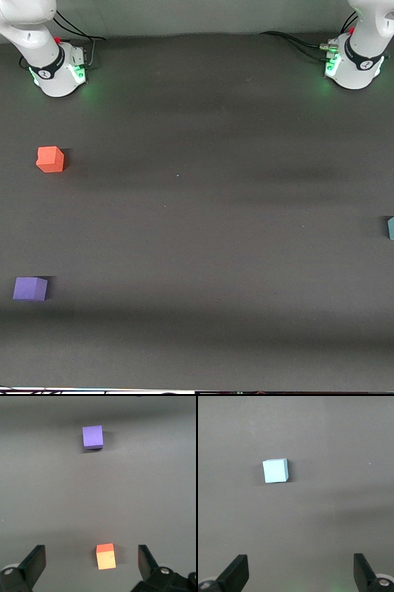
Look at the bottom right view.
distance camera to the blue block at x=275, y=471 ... 20 inches
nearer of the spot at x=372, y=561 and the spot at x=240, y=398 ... The spot at x=240, y=398
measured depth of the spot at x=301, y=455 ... 22 inches
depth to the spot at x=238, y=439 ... 22 inches
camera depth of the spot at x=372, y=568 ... 25 inches
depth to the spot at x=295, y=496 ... 23 inches
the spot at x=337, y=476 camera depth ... 22 inches
